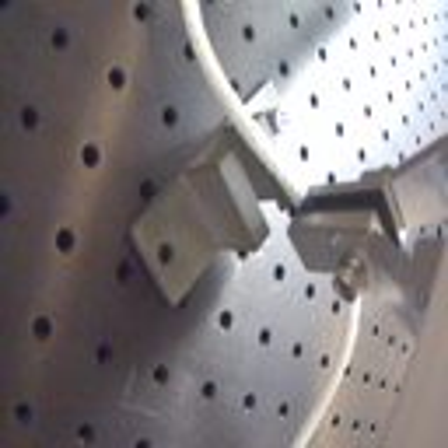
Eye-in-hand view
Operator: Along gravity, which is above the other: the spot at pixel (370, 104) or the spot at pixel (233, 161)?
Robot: The spot at pixel (233, 161).
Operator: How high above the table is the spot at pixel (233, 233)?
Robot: 18 mm.
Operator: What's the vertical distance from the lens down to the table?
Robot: 130 mm.
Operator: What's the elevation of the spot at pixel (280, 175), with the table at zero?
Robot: 36 mm.
